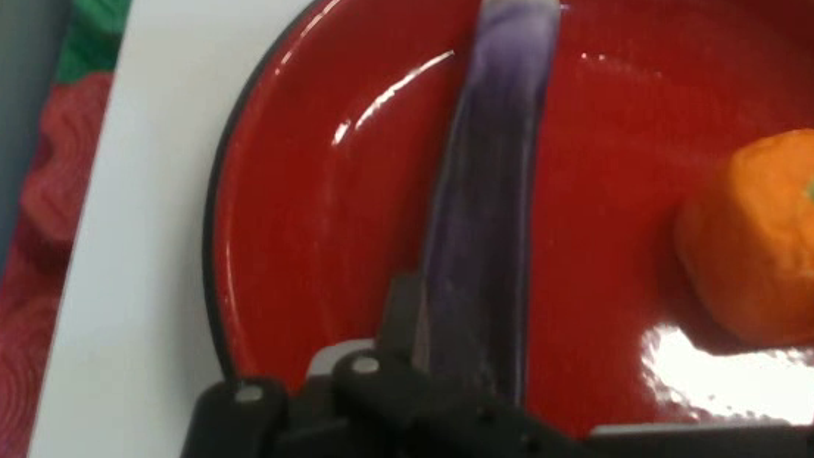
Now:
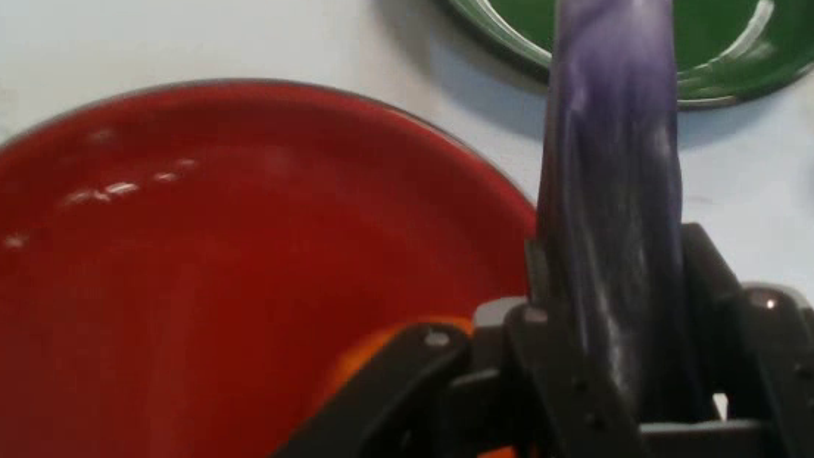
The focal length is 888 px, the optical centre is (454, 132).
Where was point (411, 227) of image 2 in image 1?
[738, 55]
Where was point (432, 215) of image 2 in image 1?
[761, 43]
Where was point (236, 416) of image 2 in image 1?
[579, 210]
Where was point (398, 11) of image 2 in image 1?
out of view
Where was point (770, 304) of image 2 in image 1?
on the gripper
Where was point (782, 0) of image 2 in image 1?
out of view
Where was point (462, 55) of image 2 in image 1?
out of view
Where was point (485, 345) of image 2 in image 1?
on the gripper
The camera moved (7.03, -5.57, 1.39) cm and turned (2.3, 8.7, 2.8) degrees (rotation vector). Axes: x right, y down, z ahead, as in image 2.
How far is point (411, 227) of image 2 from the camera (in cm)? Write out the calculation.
In image 1: (738, 55)
Lens distortion: small
Without the rotation = (738, 55) rotated by (-2.3, -8.7, -2.8) degrees = (592, 83)
Parallax in x = 592 - 411 = 181 px
Pixels from centre = 592 - 454 = 138 px
Depth = (focal length * move right - pixels from centre * move ahead) / parallax = (888 * 7.03 - 138 * 1.39) / 181 = (6242.64 - 191.82) / 181 = 6050.82 / 181 = 33.4 cm
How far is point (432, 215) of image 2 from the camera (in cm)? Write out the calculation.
In image 1: (761, 43)
Lens distortion: small
Without the rotation = (761, 43) rotated by (-2.3, -8.7, -2.8) degrees = (612, 71)
Parallax in x = 612 - 432 = 180 px
Pixels from centre = 612 - 454 = 158 px
Depth = (focal length * move right - pixels from centre * move ahead) / parallax = (888 * 7.03 - 158 * 1.39) / 180 = (6242.64 - 219.62) / 180 = 6023.02 / 180 = 33.5 cm
